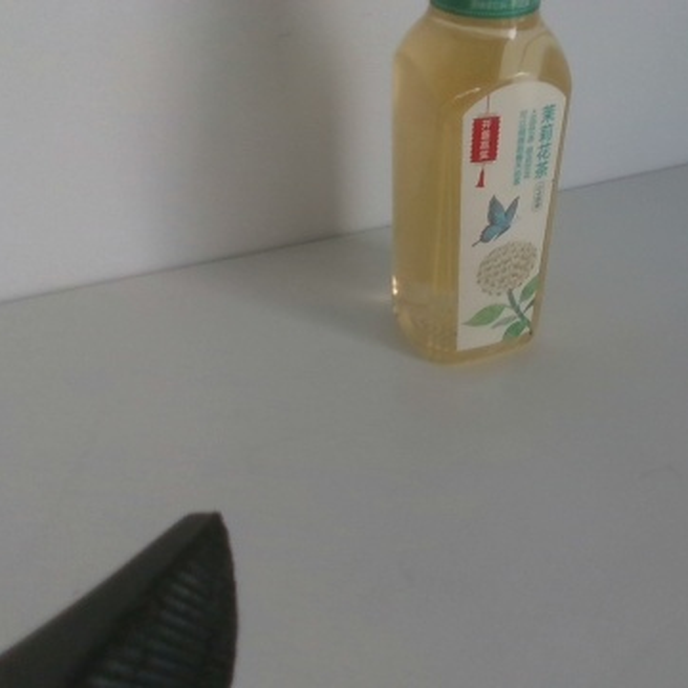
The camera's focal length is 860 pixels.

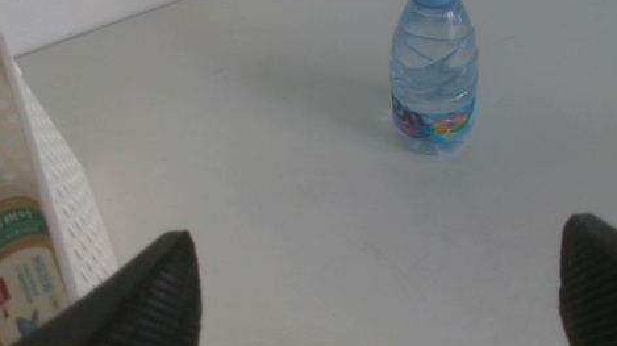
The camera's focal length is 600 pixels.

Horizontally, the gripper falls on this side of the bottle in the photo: left
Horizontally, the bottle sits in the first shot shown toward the right.
